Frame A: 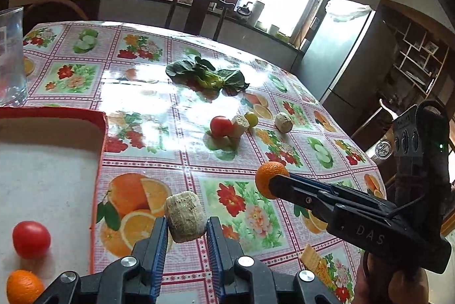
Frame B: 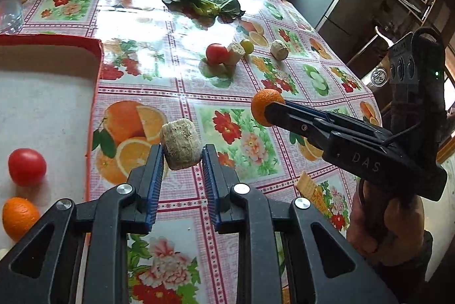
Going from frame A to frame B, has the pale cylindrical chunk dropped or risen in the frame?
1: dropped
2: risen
2
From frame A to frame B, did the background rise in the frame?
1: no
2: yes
2
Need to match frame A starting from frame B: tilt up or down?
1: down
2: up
2
